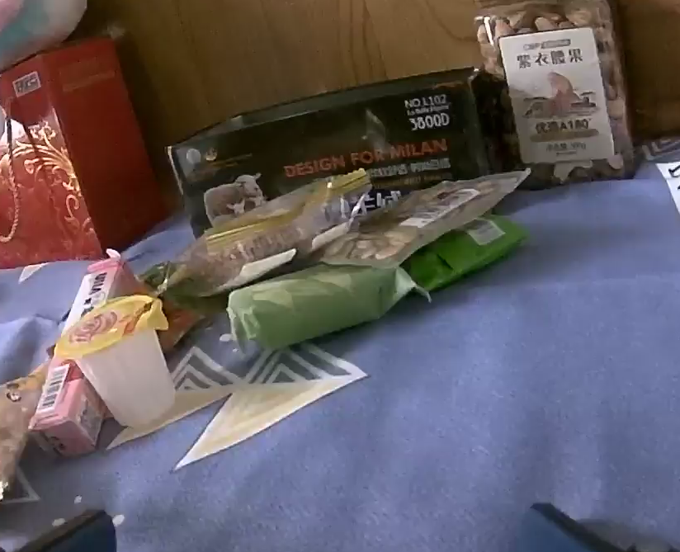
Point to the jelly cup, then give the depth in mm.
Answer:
(126, 359), 227 mm

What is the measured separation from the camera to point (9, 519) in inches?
7.88

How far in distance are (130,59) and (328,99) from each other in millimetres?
227

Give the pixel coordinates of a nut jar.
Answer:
(555,78)

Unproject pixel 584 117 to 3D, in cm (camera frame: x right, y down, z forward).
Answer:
(15.6, -10.6, 36.5)

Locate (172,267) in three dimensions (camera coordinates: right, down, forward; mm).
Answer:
(-87, -6, 313)

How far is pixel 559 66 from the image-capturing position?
358 mm

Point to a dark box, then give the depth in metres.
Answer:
(332, 157), 0.361 metres

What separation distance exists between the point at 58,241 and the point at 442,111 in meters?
0.369

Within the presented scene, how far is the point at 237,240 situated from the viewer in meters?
0.293

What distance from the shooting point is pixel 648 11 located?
0.390 meters

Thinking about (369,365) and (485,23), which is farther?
(485,23)

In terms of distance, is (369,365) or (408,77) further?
(408,77)

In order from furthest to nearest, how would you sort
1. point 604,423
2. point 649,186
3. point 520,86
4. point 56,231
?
point 56,231
point 520,86
point 649,186
point 604,423

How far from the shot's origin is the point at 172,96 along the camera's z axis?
1.851ft

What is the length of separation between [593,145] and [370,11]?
218 millimetres

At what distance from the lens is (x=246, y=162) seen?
0.379 metres

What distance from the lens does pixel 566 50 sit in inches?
13.90

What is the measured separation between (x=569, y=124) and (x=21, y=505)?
1.211 feet

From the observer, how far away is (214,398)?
0.241 metres
